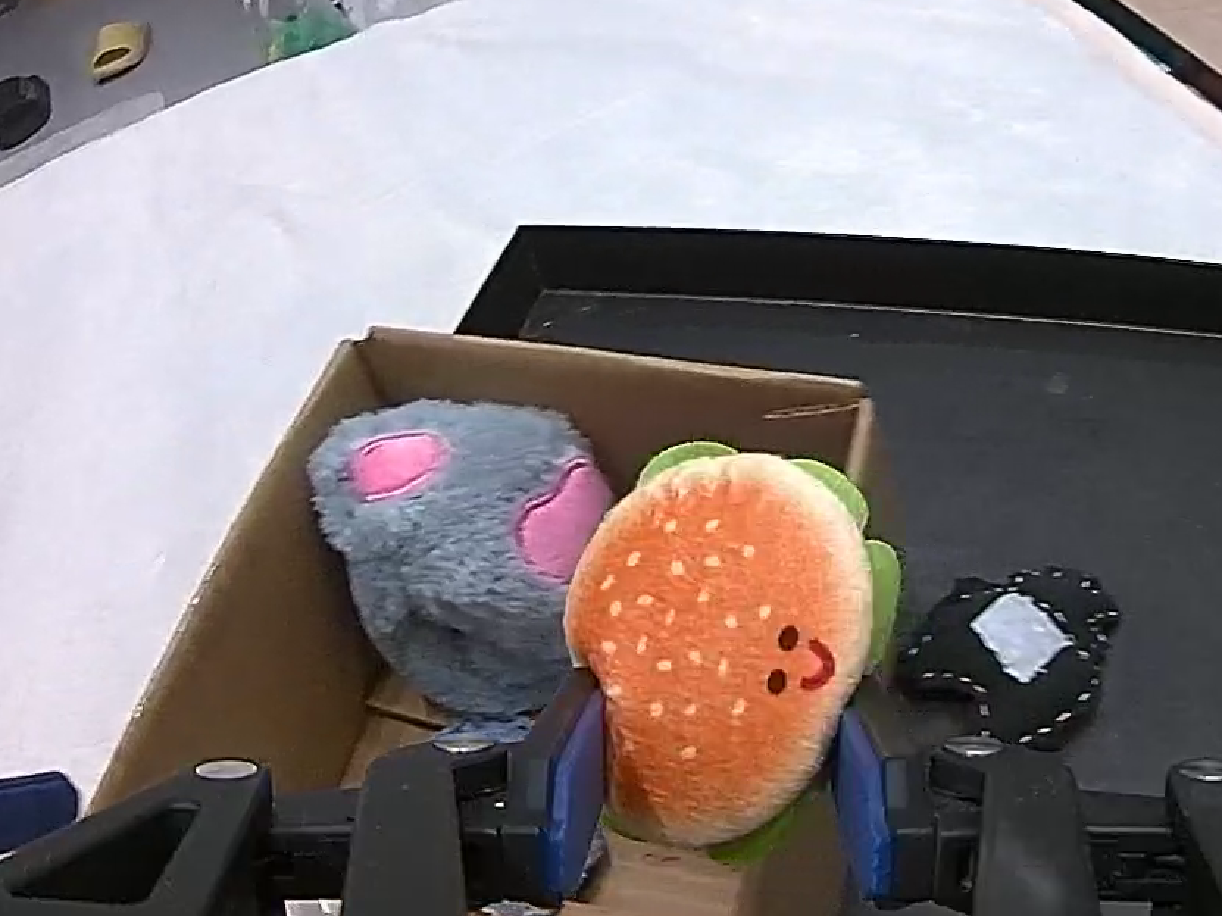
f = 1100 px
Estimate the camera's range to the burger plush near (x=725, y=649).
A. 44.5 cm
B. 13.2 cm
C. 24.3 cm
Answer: B
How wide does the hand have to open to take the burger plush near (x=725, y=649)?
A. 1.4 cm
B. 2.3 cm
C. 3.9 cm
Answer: C
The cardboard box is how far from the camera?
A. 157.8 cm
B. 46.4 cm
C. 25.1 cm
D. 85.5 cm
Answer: C
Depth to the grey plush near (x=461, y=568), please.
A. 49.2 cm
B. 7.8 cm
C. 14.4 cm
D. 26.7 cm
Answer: D
